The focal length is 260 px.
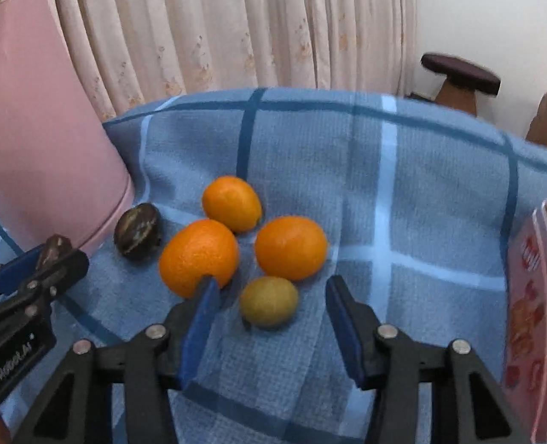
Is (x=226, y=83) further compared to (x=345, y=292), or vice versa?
(x=226, y=83)

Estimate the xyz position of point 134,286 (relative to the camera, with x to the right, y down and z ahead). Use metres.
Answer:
(-0.092, 0.044, 0.153)

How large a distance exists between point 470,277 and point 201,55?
1016 millimetres

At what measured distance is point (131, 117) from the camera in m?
0.223

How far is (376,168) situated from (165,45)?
857 millimetres

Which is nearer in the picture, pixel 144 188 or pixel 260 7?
pixel 144 188

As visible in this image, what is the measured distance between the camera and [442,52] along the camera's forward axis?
4.974 feet

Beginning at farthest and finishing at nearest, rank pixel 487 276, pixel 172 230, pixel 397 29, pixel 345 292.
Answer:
pixel 397 29, pixel 172 230, pixel 487 276, pixel 345 292

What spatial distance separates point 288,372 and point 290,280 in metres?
0.050

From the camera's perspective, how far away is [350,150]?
0.542 ft

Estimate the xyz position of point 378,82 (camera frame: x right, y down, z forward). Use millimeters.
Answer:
(782, -1028, 1623)

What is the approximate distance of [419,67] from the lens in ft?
5.744

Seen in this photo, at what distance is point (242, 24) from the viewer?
79.8cm

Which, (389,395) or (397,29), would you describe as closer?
(389,395)

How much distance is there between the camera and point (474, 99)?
1.288m

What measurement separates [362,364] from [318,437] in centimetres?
6.1

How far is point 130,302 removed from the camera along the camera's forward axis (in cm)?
14.5

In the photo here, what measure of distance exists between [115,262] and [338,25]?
1491mm

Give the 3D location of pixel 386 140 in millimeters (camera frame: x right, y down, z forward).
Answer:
(74, -53, 155)

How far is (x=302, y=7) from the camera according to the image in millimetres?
853

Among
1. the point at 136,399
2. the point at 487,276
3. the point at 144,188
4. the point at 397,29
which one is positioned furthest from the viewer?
the point at 397,29

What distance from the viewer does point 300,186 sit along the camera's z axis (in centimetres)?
17.6

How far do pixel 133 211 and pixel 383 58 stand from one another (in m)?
1.991
